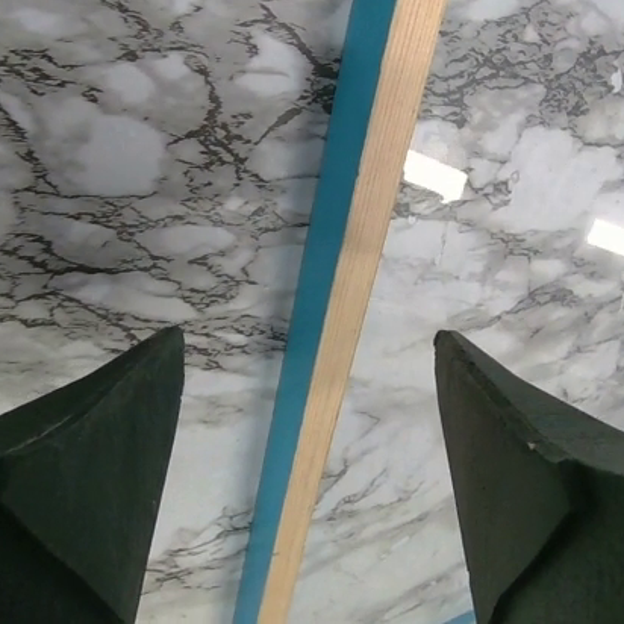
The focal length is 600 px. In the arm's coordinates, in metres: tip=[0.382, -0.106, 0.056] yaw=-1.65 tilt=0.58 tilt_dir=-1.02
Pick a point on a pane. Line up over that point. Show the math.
Pane: at (605, 87)
Where the gripper would land: (249, 269)
Gap right in the picture ≈ 0.135 m
Gap up in the picture ≈ 0.040 m
Picture right, in the arm's axes = (cos(yaw), sin(yaw)) = (cos(-1.65), sin(-1.65)) = (-0.079, -0.997)
Picture up, in the arm's axes = (-sin(yaw), cos(yaw)) = (0.997, -0.079)
Move = gap right × picture right + gap up × picture up = 0.135 × (-0.079, -0.997) + 0.040 × (0.997, -0.079) = (0.029, -0.138) m
New position = tip + move = (0.382, -0.106) + (0.029, -0.138) = (0.411, -0.244) m
Distance to move = √(0.029² + (-0.138)²) = 0.141 m
Lined up already (within 0.02 m)? 0.141 ≥ 0.02, so no
